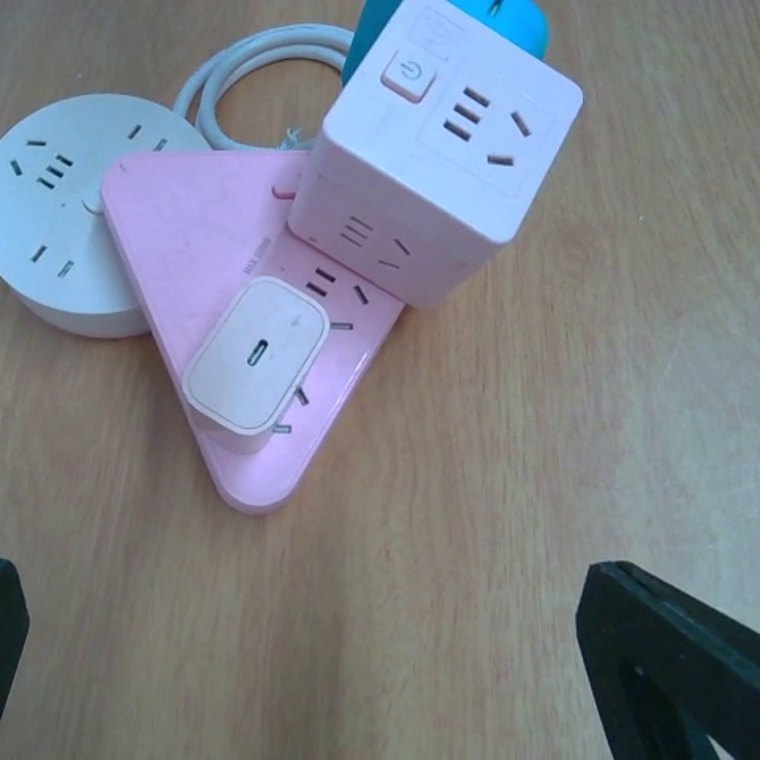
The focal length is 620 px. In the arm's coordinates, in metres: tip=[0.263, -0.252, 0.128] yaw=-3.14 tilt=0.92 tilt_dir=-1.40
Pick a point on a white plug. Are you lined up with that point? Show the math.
White plug: at (252, 363)
Going straight down, the gripper lands at: (383, 638)
Gap right in the image ~ -0.023 m
Gap up in the image ~ 0.063 m
Image right, in the arm's axes = (cos(yaw), sin(yaw)) = (cos(-3.14), sin(-3.14)) = (-1.000, -0.002)
Image up, in the arm's axes = (-sin(yaw), cos(yaw)) = (0.002, -1.000)
Move = gap right * image right + gap up * image up = -0.023 * (-1.000, -0.002) + 0.063 * (0.002, -1.000) = (0.023, -0.063) m
Target = tip + move = (0.263, -0.252) + (0.023, -0.063) = (0.286, -0.315) m
Length of the move = sqrt(0.023**2 + (-0.063)**2) = 0.067 m
Lined up (within 0.02 m)? 0.067 >= 0.02, so no
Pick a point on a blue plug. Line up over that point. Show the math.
Blue plug: at (528, 24)
Going straight down, the gripper lands at: (383, 638)
Gap right in the image ~ 0.058 m
Gap up in the image ~ 0.161 m
Image right, in the arm's axes = (cos(yaw), sin(yaw)) = (cos(-3.14), sin(-3.14)) = (-1.000, -0.002)
Image up, in the arm's axes = (-sin(yaw), cos(yaw)) = (0.002, -1.000)
Move = gap right * image right + gap up * image up = 0.058 * (-1.000, -0.002) + 0.161 * (0.002, -1.000) = (-0.058, -0.161) m
Target = tip + move = (0.263, -0.252) + (-0.058, -0.161) = (0.205, -0.413) m
Length of the move = sqrt((-0.058)**2 + (-0.161)**2) = 0.171 m
Lined up before the move (within 0.02 m)? 0.171 >= 0.02, so no
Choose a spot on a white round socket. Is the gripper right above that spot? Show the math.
White round socket: at (45, 238)
Going straight down, the gripper lands at: (383, 638)
Gap right in the image ~ -0.121 m
Gap up in the image ~ 0.141 m
Image right, in the arm's axes = (cos(yaw), sin(yaw)) = (cos(-3.14), sin(-3.14)) = (-1.000, -0.002)
Image up, in the arm's axes = (-sin(yaw), cos(yaw)) = (0.002, -1.000)
Move = gap right * image right + gap up * image up = -0.121 * (-1.000, -0.002) + 0.141 * (0.002, -1.000) = (0.121, -0.141) m
Target = tip + move = (0.263, -0.252) + (0.121, -0.141) = (0.384, -0.393) m
Length of the move = sqrt(0.121**2 + (-0.141)**2) = 0.186 m
Lined up (within 0.02 m)? 0.186 >= 0.02, so no
